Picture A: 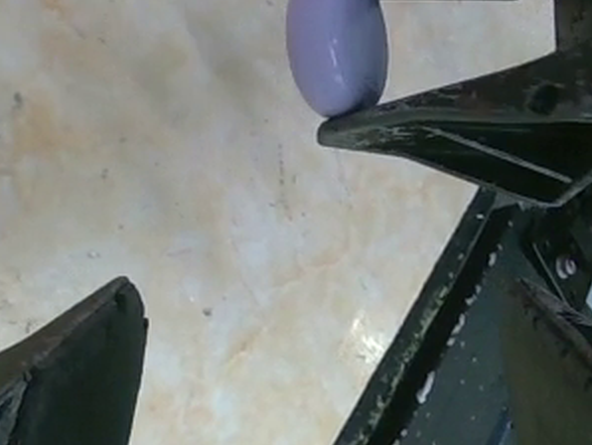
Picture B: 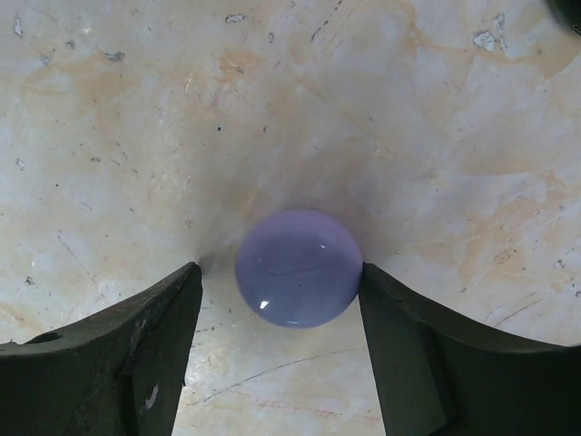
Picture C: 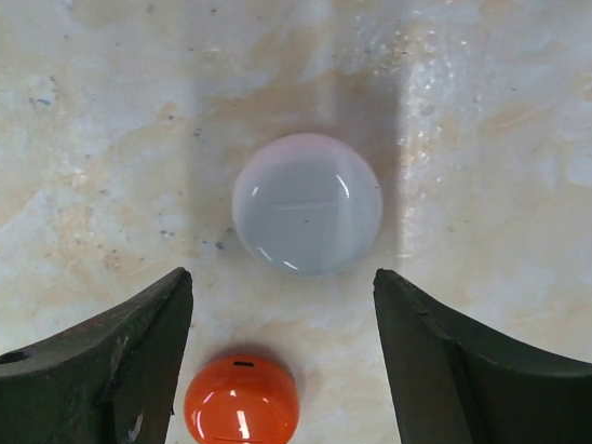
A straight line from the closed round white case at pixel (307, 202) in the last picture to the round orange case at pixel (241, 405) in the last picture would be 92mm long.
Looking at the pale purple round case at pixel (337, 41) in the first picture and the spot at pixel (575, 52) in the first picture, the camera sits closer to the spot at pixel (575, 52) in the first picture.
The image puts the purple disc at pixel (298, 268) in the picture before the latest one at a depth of 129mm.
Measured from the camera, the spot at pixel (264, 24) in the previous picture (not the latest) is 117mm away.
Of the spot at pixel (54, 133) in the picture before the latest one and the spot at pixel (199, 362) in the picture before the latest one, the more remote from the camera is the spot at pixel (199, 362) in the picture before the latest one.
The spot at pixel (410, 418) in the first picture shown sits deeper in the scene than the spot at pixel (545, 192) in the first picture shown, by 127mm.
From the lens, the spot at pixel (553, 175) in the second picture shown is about 140mm away.
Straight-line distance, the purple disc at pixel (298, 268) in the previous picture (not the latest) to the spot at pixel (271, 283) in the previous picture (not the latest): 11mm.
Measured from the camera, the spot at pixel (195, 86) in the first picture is 303mm away.
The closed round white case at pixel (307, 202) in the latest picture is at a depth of 131mm.
